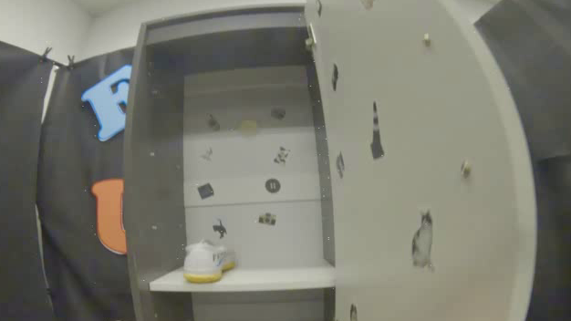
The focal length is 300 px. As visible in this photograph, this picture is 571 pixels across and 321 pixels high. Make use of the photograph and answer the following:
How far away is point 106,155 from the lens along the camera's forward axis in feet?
2.417

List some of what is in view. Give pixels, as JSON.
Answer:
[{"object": "grey shoe cabinet", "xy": [154, 167]}]

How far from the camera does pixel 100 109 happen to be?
2.545ft

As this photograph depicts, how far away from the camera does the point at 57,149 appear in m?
0.683

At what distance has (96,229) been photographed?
0.663 meters
